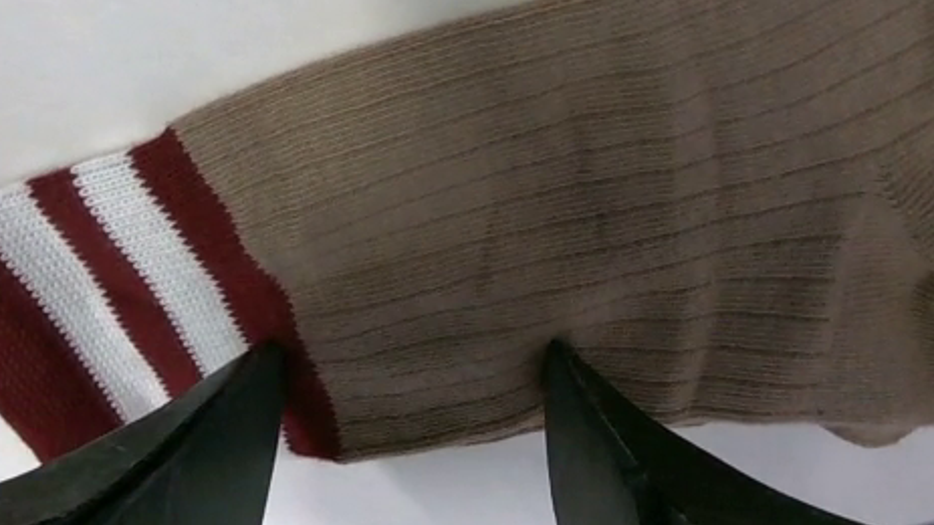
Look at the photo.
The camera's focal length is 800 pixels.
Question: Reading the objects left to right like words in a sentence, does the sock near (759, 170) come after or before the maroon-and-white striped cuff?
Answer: after

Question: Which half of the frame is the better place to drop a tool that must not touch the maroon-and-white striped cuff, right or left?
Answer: right

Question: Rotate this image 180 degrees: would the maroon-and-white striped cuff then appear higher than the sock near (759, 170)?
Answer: yes

